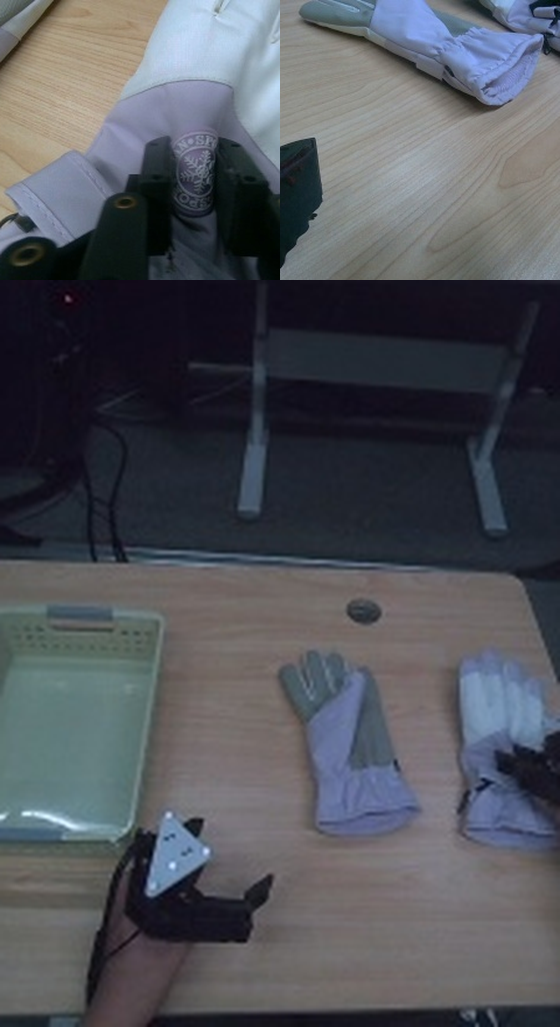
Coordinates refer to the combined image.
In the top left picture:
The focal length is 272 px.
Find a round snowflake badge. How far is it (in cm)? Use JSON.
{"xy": [197, 172], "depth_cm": 9.2}
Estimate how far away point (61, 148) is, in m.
0.14
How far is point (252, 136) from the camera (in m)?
0.10
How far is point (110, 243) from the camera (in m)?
0.06
